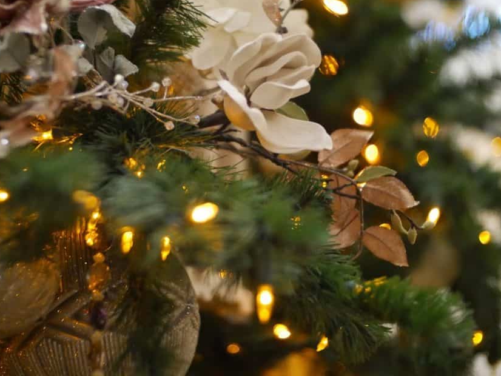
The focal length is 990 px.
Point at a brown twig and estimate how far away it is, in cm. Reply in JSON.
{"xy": [293, 171], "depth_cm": 80.6}
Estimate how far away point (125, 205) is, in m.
0.622
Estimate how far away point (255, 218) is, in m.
0.618
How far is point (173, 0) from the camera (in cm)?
78.5
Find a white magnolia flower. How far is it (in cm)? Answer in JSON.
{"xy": [238, 20], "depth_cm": 88.2}
